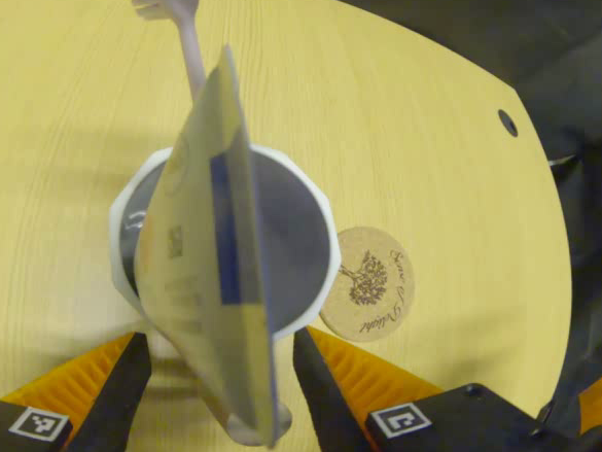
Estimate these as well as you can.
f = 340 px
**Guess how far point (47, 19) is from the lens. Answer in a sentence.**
Point (47, 19) is at a depth of 19.5 cm.

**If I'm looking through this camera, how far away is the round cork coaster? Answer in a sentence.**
Judging by eye, the round cork coaster is 26.1 cm from the camera.

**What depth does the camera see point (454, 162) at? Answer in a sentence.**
Along the camera's viewing axis, point (454, 162) is 36.3 cm out.

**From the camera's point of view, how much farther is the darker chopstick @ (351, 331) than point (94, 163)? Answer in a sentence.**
I don't see any darker chopstick in this image.

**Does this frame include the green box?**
no

